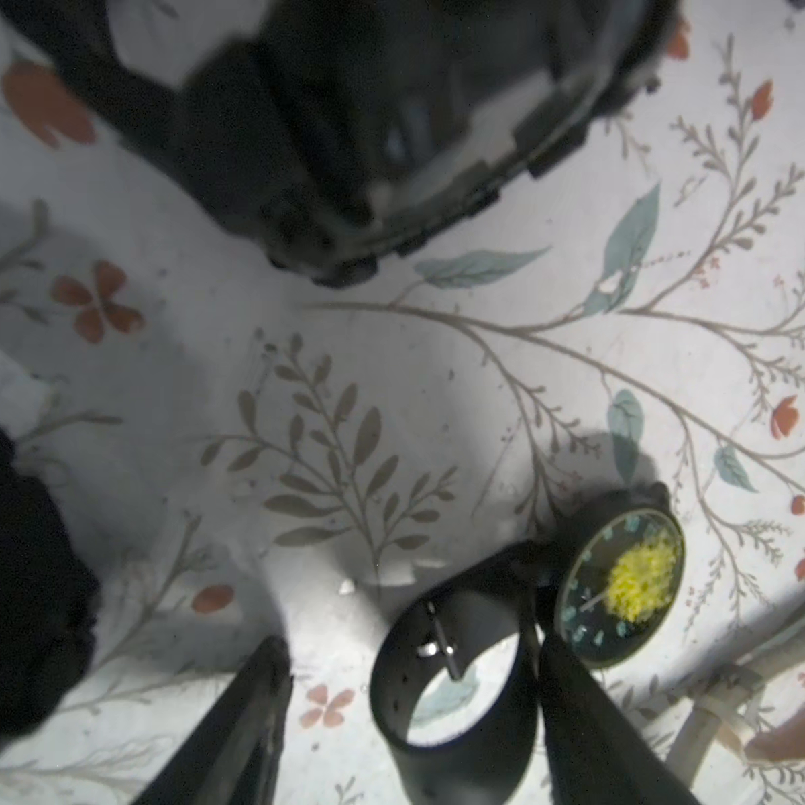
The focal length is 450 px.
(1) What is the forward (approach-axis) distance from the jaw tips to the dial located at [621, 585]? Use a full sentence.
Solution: The remaining forward travel before the fingers are even with the dial located at [621, 585] is 0.6 inches.
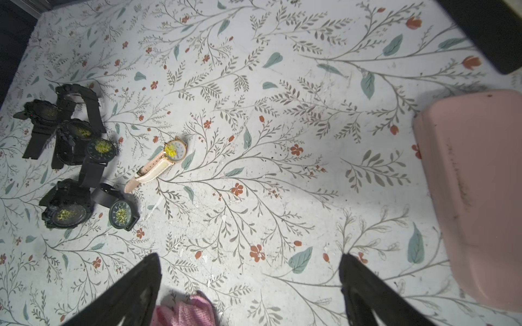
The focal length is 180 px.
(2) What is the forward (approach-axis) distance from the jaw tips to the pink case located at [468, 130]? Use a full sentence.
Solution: The remaining forward travel before the fingers are even with the pink case located at [468, 130] is 3.7 inches.
